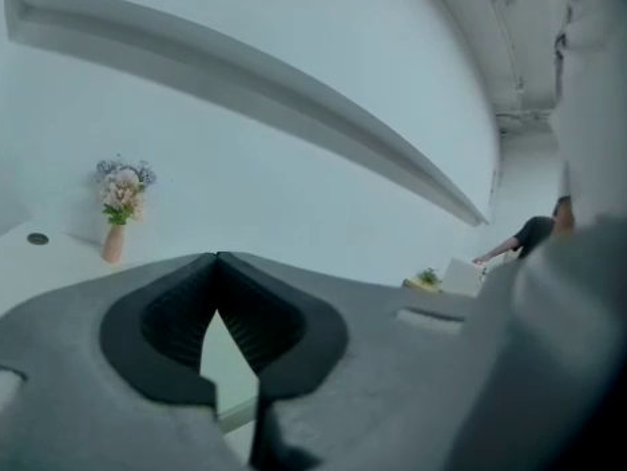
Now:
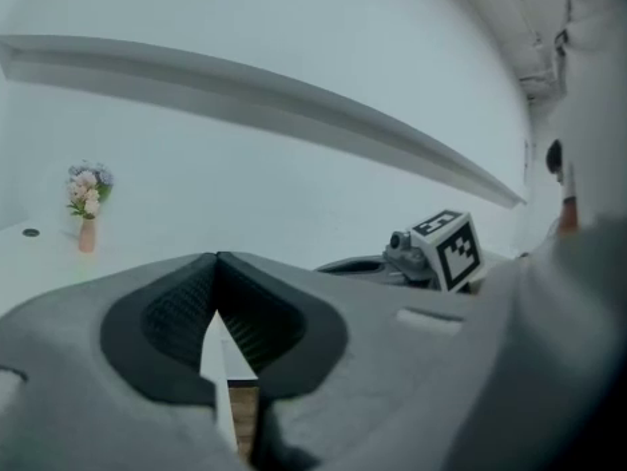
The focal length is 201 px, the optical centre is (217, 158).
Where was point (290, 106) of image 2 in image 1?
[328, 120]
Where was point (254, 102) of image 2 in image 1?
[299, 112]
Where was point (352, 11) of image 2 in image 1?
[391, 44]
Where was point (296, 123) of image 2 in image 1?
[330, 137]
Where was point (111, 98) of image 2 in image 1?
[152, 83]
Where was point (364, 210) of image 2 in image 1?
[370, 219]
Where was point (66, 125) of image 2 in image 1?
[89, 107]
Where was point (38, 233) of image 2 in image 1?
[46, 239]
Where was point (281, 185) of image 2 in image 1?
[313, 193]
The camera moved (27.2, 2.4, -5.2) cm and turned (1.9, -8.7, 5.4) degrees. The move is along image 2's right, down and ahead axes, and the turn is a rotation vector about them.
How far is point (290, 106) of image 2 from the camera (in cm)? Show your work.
Same point in image 1: (328, 120)
Lens distortion: too large to triangulate
Estimated depth ≈ 76.0 cm
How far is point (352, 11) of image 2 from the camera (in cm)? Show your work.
Same point in image 1: (391, 44)
Lens distortion: too large to triangulate
Estimated depth ≈ 60.2 cm
